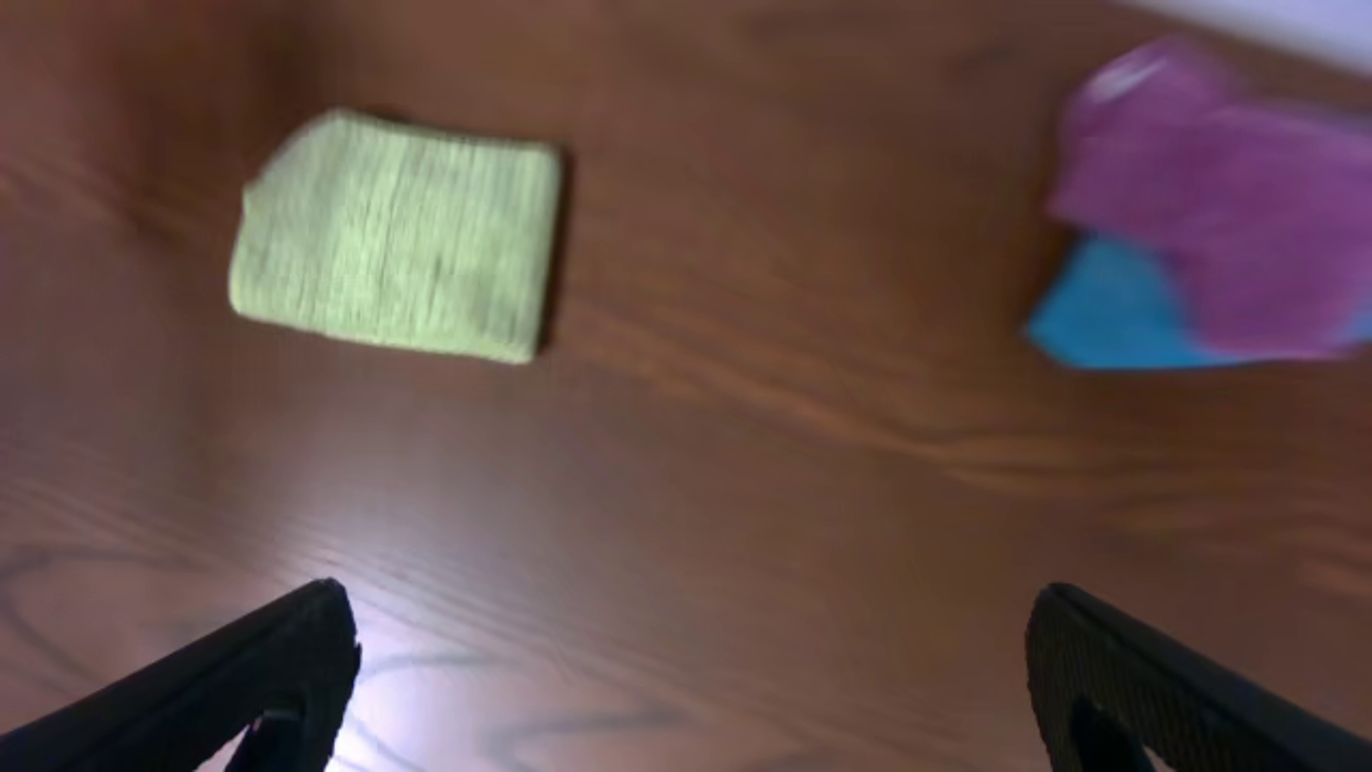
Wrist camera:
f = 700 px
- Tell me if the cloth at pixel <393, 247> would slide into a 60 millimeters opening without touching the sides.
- no
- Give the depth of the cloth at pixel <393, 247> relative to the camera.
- 420 millimeters
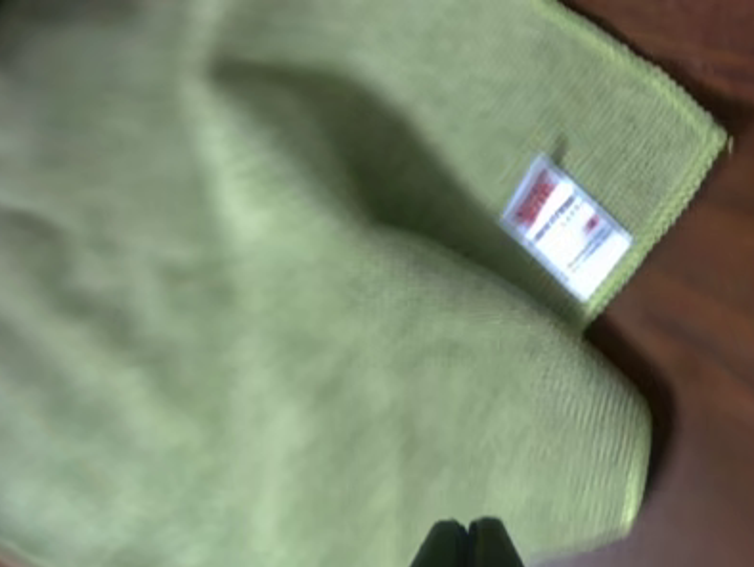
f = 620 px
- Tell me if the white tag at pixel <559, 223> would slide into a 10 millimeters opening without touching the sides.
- no
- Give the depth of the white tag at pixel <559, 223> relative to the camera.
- 180 millimeters
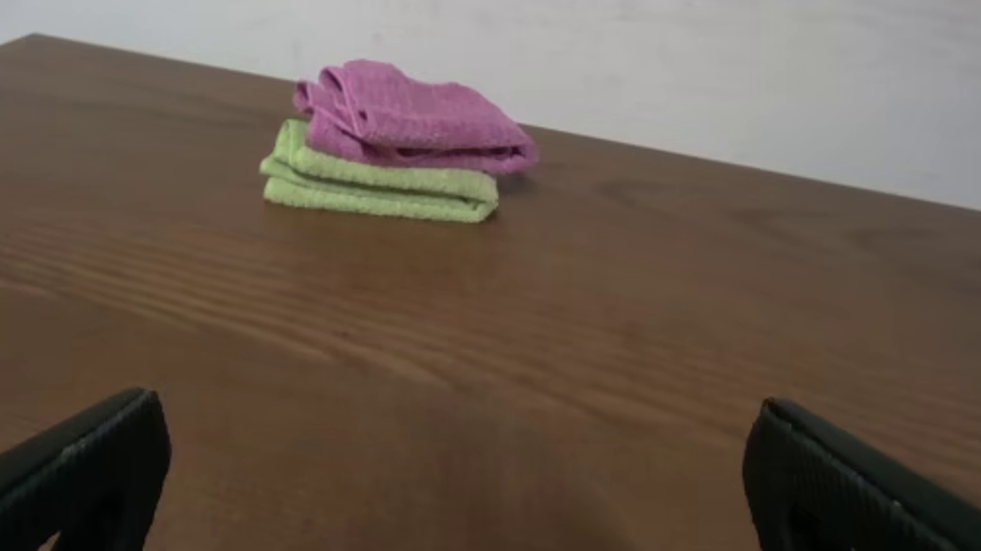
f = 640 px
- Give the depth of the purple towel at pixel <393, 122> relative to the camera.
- 420 millimeters
